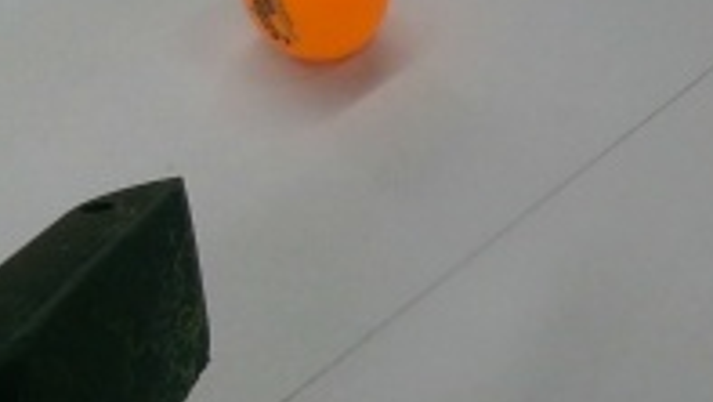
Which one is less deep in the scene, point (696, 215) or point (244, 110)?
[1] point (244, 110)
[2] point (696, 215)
2
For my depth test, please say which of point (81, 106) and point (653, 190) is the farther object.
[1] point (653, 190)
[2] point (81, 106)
2
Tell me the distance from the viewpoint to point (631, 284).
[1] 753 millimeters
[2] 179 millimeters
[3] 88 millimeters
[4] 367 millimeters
2
